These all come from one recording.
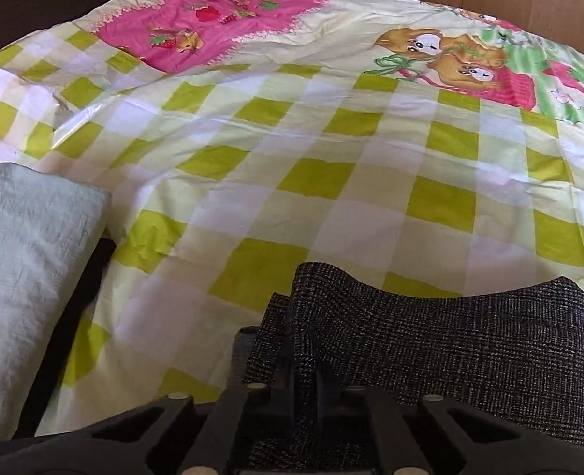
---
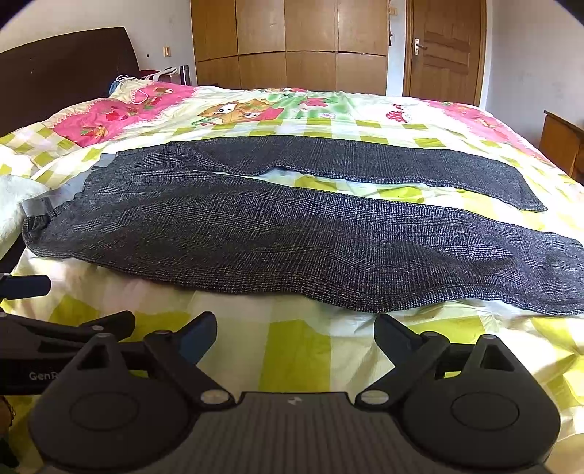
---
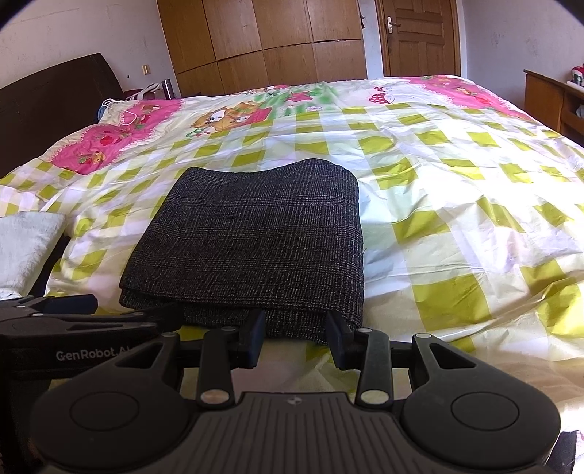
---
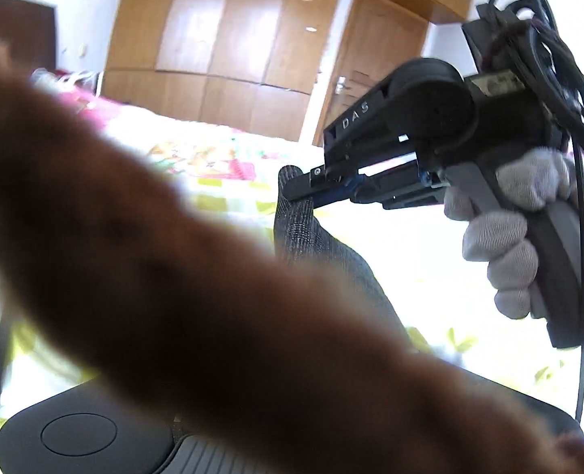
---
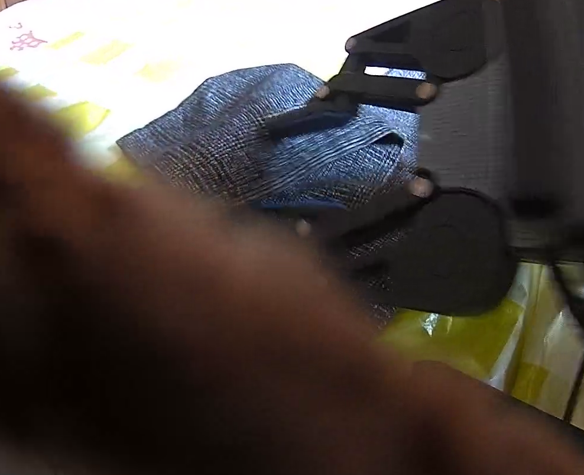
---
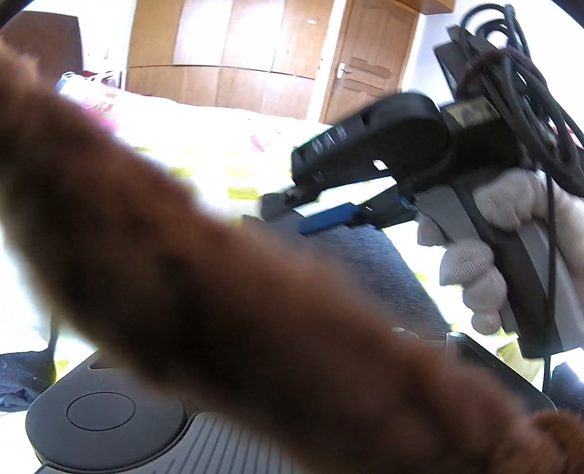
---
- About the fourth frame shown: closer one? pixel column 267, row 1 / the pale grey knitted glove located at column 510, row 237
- the pale grey knitted glove located at column 510, row 237
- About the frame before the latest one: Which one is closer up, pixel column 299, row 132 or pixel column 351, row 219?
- pixel column 351, row 219
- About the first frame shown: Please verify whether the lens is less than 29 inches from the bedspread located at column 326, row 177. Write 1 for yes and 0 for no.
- 1
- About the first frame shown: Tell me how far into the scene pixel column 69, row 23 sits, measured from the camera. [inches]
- 20.1 inches
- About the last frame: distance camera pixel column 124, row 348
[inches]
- 2.2 inches
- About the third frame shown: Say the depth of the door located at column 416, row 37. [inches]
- 76.2 inches
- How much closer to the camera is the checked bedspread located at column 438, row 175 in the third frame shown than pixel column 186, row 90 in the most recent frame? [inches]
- 61.7 inches
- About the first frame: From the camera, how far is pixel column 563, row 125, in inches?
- 14.4 inches
